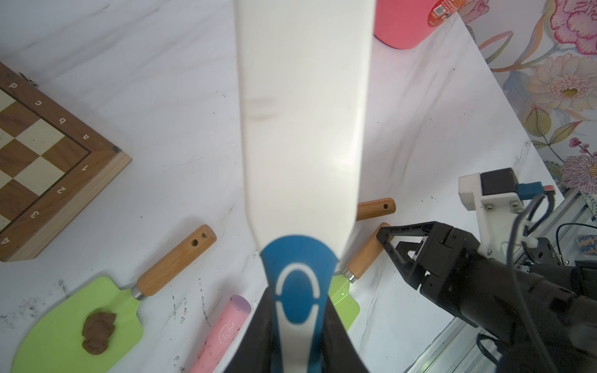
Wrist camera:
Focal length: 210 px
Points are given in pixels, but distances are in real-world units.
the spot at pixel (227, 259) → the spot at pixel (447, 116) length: 47 cm.
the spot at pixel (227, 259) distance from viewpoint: 25 cm.
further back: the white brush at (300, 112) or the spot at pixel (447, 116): The spot at pixel (447, 116).
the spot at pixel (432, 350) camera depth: 30 cm.
